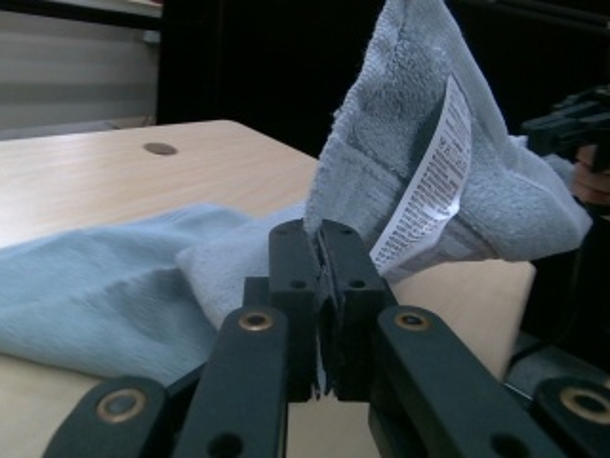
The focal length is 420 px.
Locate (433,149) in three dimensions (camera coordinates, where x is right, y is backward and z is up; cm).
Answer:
(4.3, -14.3, 2.7)

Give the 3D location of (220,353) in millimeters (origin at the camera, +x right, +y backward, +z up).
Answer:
(-13, -62, -19)

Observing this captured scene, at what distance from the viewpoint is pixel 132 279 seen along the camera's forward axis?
1.043 ft

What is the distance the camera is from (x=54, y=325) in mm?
272

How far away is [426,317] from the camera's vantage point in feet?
0.247

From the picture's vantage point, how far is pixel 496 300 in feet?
1.622

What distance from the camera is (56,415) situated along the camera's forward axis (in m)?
0.229

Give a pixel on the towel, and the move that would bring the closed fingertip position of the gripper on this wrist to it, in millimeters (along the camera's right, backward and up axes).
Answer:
[75, 287], offset (-185, -204, -39)

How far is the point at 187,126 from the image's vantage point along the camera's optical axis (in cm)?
72.7

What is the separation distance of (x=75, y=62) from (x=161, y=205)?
4.882 ft

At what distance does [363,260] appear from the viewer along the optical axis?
0.090 meters

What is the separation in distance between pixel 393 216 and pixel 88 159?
49.2 centimetres

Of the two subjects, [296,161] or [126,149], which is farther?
[296,161]

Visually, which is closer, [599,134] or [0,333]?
[0,333]

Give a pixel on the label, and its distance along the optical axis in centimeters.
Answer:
(427, 180), 14.7 centimeters

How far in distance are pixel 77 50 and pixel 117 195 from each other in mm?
1463

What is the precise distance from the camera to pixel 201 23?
4.834ft

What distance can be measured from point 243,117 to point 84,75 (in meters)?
0.693
